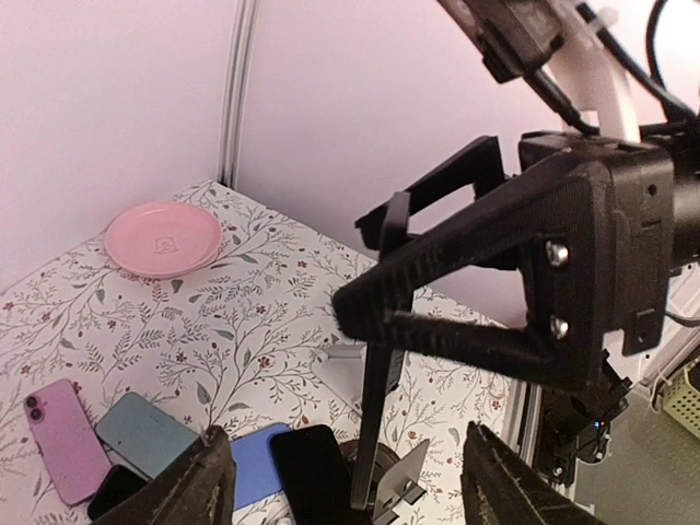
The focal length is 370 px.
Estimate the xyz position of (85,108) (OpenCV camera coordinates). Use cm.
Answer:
(-37.9, -21.6, 42.3)

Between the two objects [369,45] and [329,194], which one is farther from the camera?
[329,194]

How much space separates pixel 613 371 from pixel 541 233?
0.42 m

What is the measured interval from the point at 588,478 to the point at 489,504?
50.3 centimetres

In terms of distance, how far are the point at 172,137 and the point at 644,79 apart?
0.70 metres

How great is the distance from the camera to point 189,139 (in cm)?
65.8

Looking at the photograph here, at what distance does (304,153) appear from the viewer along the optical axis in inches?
27.37

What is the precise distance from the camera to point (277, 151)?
0.72 metres

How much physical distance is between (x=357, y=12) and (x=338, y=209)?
367 millimetres

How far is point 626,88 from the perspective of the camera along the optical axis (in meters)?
0.09

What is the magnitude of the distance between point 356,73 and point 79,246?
55.0cm

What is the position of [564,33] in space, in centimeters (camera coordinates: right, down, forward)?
(7.0, -7.1, 9.0)

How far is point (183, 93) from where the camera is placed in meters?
0.58

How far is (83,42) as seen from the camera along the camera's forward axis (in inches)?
14.24

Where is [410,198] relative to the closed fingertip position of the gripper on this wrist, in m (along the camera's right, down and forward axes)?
(0.029, -0.079, 0.077)

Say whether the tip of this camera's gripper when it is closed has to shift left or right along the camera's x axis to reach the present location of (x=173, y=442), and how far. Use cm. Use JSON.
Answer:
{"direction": "left", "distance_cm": 17.9}

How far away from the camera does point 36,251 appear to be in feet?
1.44

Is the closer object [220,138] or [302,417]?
[302,417]

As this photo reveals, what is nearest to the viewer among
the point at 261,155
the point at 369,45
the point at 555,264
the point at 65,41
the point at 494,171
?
the point at 555,264

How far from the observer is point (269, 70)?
25.23 inches

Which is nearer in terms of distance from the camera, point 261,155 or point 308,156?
point 308,156

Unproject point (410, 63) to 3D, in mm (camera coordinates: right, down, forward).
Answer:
(101, -304, 527)

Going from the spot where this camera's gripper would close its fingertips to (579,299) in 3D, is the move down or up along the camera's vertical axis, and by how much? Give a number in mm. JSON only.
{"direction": "up", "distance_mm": 41}

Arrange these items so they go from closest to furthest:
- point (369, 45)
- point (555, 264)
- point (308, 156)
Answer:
point (555, 264) → point (369, 45) → point (308, 156)

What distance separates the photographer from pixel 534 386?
50.9 cm

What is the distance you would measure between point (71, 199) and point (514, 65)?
0.61m

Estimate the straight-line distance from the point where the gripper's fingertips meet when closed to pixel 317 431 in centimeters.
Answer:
31.6
